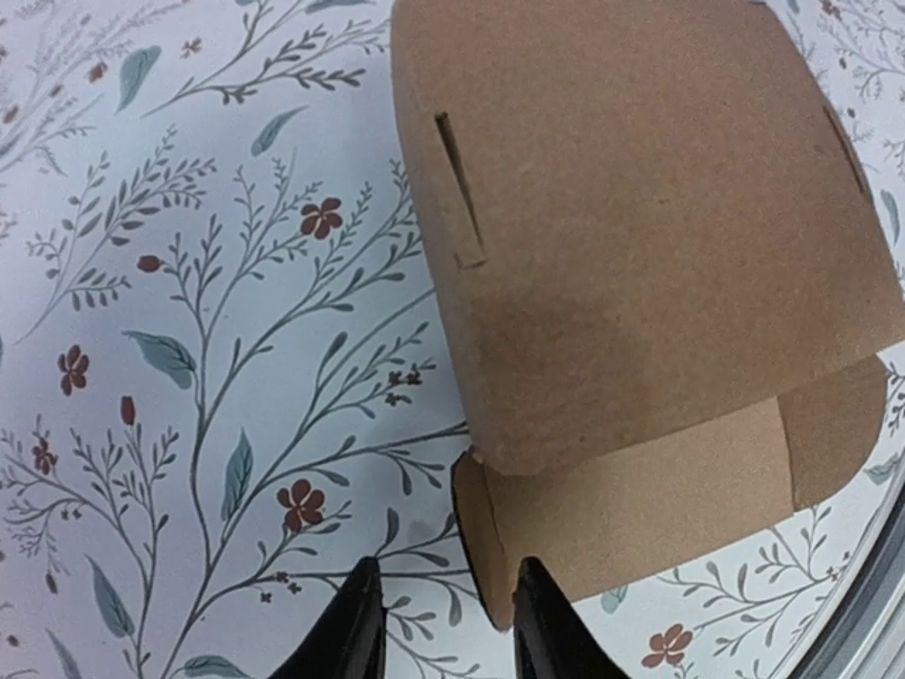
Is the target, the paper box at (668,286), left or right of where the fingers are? Right, that's it.
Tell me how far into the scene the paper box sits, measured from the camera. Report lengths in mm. Estimated at 80 mm.
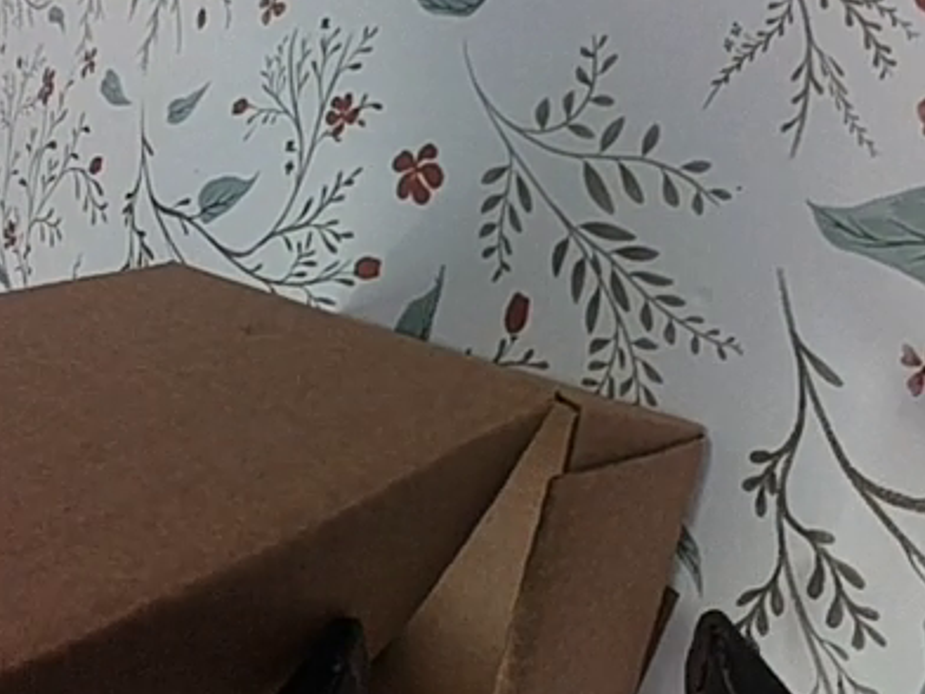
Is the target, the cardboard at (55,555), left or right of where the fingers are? Left, that's it.
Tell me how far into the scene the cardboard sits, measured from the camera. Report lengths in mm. Estimated at 62 mm.
